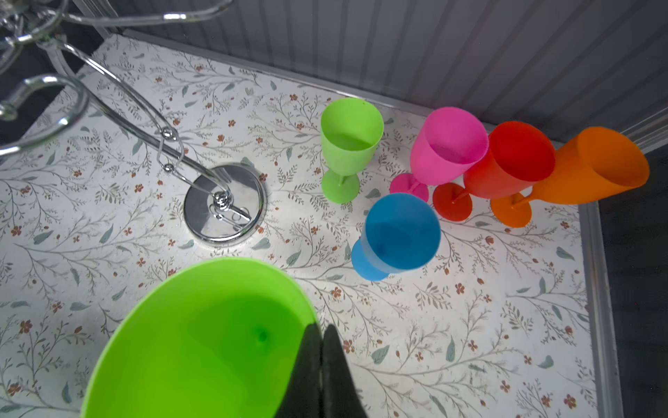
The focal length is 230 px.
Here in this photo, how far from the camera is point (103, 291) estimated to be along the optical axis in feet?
1.266

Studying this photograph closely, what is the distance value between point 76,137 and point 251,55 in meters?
0.410

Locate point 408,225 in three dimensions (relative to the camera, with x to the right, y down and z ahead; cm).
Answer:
(11.4, 2.7, 30.8)

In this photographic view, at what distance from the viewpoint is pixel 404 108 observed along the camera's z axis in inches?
20.72

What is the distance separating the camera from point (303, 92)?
1.757 ft

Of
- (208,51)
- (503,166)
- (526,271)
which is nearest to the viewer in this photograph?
(503,166)

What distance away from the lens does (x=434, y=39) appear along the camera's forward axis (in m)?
0.424

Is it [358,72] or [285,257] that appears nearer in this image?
[285,257]

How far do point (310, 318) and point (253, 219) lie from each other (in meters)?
0.345

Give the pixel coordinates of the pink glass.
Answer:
[450, 145]

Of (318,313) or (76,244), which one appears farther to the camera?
(76,244)

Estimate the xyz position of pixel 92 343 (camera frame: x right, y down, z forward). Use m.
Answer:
(-0.353, 0.201, 0.360)

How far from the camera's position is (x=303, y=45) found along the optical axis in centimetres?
51.4

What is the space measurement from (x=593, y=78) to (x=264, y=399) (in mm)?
639

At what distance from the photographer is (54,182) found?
45.0cm

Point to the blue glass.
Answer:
(401,232)

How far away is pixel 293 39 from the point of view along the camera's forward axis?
51.0cm

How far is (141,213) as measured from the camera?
1.417ft

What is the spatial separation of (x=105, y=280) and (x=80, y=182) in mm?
198
